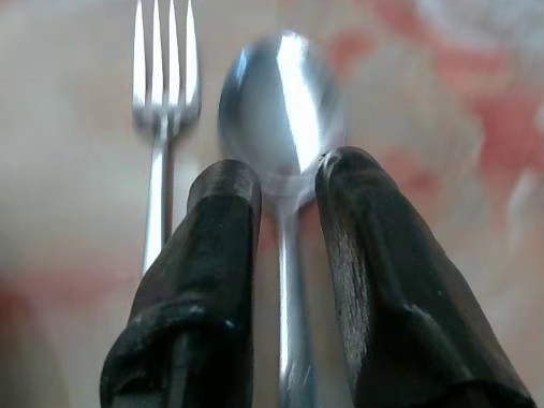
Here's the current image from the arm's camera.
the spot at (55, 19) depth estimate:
6.6in.
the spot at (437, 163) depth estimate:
5.4in.
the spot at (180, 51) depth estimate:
5.9in.
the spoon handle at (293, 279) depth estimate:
4.3in.
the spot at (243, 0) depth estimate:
7.0in.
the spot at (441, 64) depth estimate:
6.6in.
